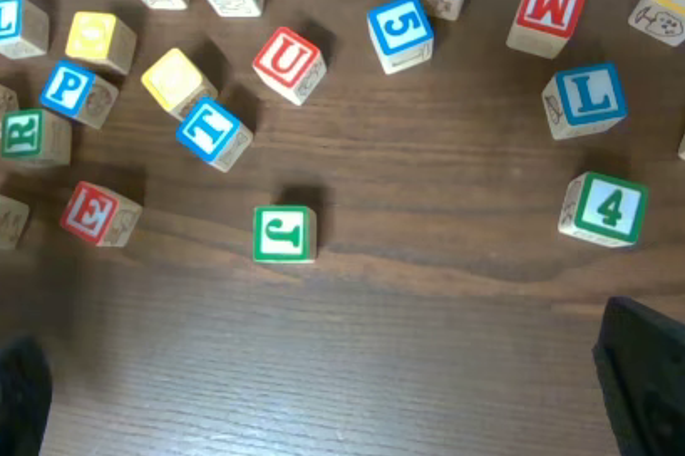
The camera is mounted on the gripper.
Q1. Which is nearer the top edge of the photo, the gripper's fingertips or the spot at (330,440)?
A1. the gripper's fingertips

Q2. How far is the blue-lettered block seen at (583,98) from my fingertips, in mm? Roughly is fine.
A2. 246 mm

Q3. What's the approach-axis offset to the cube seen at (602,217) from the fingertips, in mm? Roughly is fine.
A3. 163 mm

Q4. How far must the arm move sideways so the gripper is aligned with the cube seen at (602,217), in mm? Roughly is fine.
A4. 147 mm right

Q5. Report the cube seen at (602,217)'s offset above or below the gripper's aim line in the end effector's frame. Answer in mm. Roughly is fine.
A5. 64 mm down

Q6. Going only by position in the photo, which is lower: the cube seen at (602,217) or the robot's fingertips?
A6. the robot's fingertips

